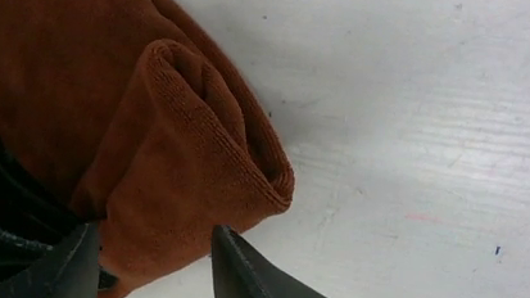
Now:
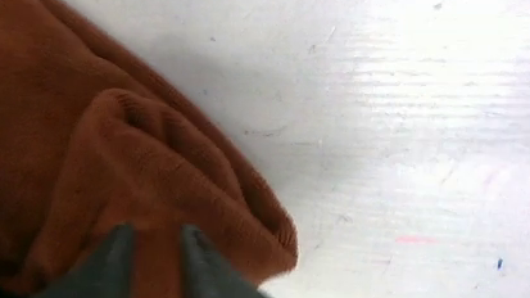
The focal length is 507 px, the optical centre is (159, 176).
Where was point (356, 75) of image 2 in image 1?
[383, 60]
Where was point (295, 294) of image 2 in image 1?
[309, 259]
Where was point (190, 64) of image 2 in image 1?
[243, 37]
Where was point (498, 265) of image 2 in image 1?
[496, 252]
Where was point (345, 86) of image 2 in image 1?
[372, 69]
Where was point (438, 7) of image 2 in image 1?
[459, 7]
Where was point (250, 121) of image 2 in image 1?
[288, 92]
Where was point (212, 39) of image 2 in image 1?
[264, 17]
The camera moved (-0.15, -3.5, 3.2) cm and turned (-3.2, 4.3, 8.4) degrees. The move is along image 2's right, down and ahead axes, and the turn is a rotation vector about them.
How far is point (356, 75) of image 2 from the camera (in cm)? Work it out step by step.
Match in image 1: (383, 60)
Lens distortion: small
Without the rotation = (383, 60) rotated by (3.2, -4.3, -8.4) degrees = (321, 5)
Parallax in y = 5 - 75 = -70 px
Pixels from centre = 5 - 176 = -171 px
Depth = (focal length · move down - pixels from centre · move ahead) / parallax = (507 · (-3.5) - (-171) · 3.2) / (-70) = (-1774.5 - (-547.2)) / (-70) = -1227.3 / (-70) = 17.5 cm
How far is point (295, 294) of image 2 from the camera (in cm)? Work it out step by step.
Match in image 1: (309, 259)
Lens distortion: small
Without the rotation = (309, 259) rotated by (3.2, -4.3, -8.4) degrees = (276, 210)
Parallax in y = 210 - 294 = -84 px
Pixels from centre = 210 - 176 = 34 px
Depth = (focal length · move down - pixels from centre · move ahead) / parallax = (507 · (-3.5) - 34 · 3.2) / (-84) = (-1774.5 - 108.8) / (-84) = -1883.3 / (-84) = 22.4 cm
